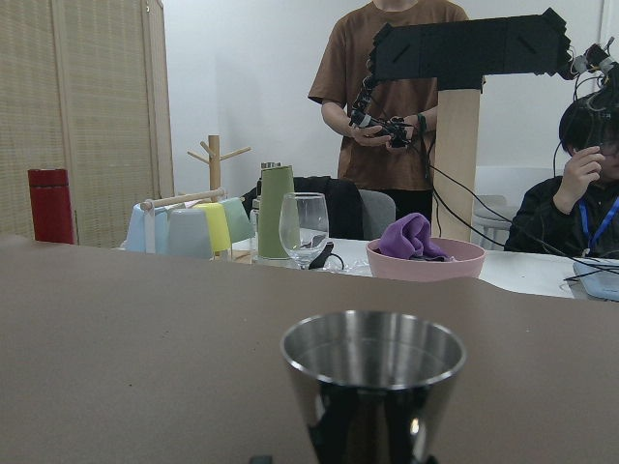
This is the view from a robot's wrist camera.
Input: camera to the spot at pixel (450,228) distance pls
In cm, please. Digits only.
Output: 111.6
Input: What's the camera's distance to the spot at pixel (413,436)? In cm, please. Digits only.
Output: 10.8
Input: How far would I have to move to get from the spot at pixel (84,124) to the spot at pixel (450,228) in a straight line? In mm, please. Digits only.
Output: 1359
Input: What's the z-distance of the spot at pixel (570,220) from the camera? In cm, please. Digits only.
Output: 121.8
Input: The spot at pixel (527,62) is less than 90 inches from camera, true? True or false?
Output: True
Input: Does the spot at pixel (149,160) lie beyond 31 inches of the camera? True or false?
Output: True
